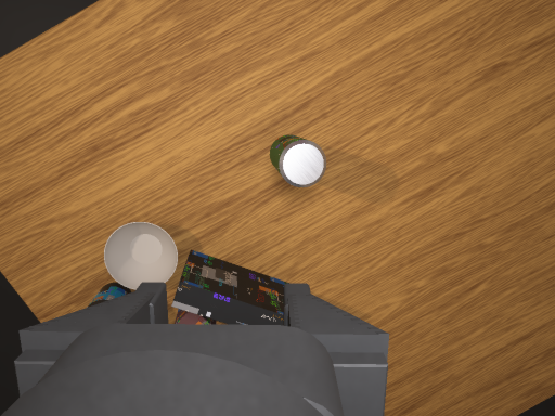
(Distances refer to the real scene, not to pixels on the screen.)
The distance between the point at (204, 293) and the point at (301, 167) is 18.5 cm.
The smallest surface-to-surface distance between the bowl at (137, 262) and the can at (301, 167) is 16.7 cm.
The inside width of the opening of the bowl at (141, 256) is 9.4 cm.
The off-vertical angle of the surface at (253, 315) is 90°.
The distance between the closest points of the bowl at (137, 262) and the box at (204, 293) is 1.0 cm.
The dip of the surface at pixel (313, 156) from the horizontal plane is 1°.
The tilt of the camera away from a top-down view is 14°.
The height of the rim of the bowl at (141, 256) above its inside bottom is 3.3 cm.
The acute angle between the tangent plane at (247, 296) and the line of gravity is 0°.
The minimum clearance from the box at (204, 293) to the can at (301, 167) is 15.1 cm.
